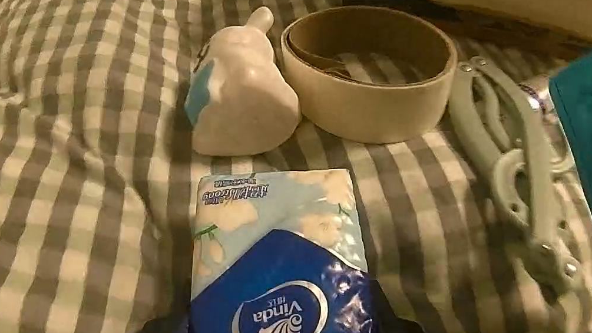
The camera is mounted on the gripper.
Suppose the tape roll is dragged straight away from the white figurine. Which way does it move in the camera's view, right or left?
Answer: right
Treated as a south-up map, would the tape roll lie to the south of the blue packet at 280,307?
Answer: yes
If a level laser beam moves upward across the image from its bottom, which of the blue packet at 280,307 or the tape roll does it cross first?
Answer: the blue packet
